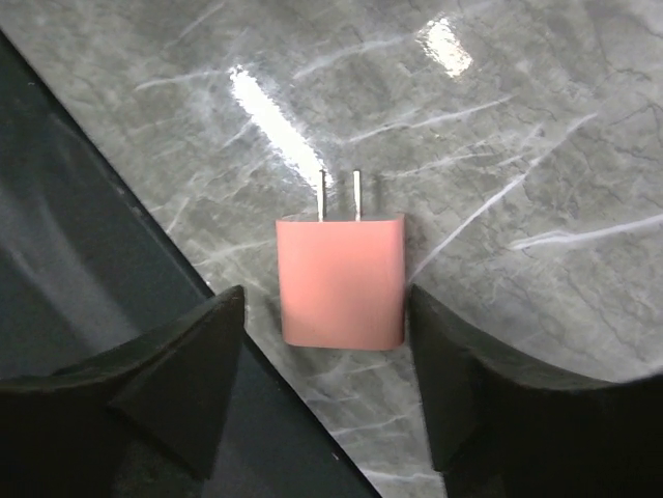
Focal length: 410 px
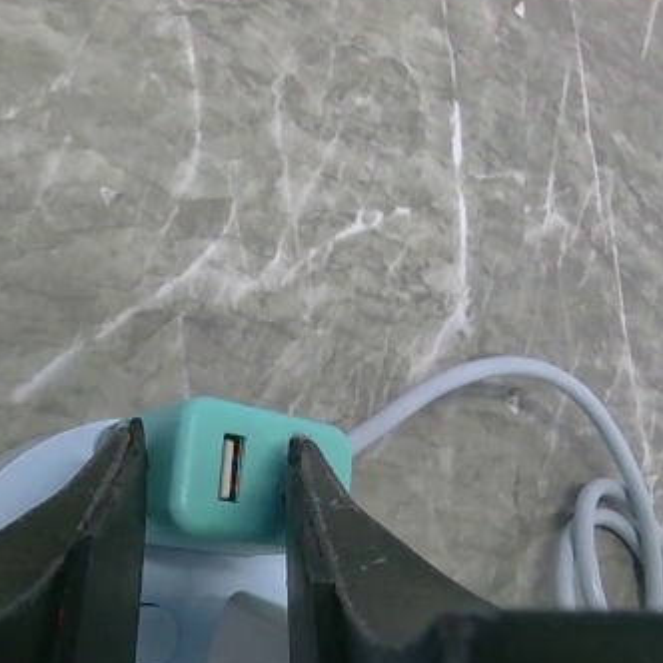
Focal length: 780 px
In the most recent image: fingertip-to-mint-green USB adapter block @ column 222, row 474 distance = 0.004m
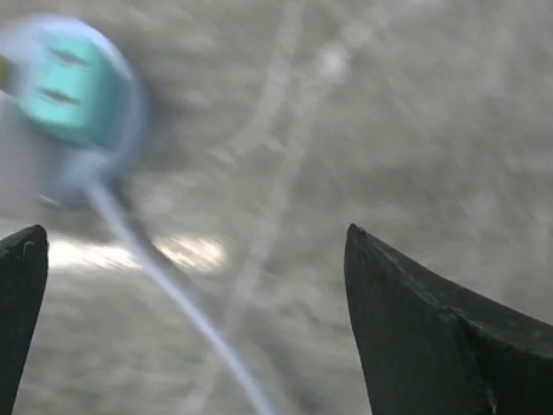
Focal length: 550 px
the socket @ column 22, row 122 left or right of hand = left
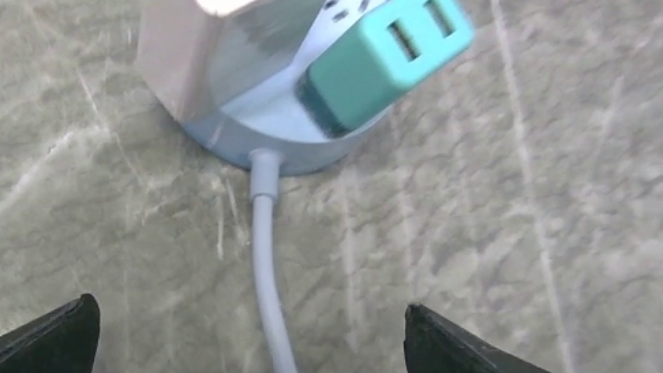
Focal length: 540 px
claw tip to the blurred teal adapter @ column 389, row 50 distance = 0.086m
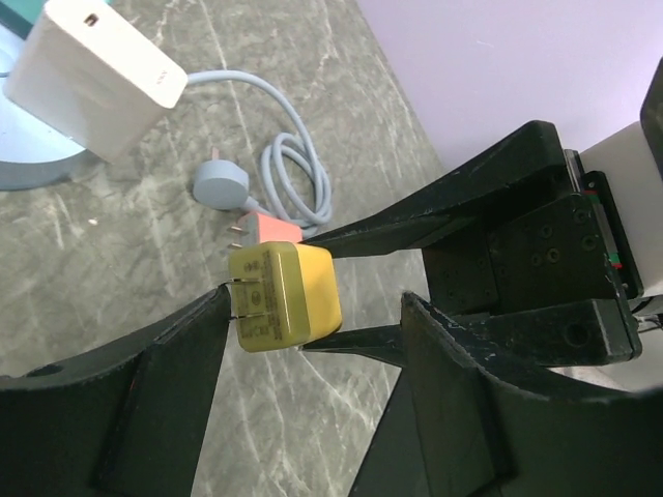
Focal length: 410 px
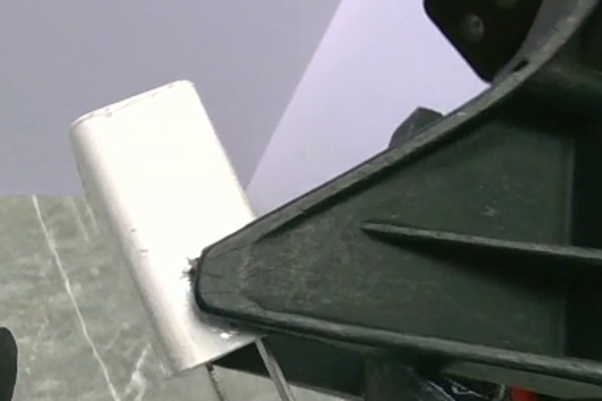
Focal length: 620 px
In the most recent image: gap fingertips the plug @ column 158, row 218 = 0.043m
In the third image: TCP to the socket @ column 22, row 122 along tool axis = 0.101m
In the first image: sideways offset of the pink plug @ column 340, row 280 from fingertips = 0.006m right
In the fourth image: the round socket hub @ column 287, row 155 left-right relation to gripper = right
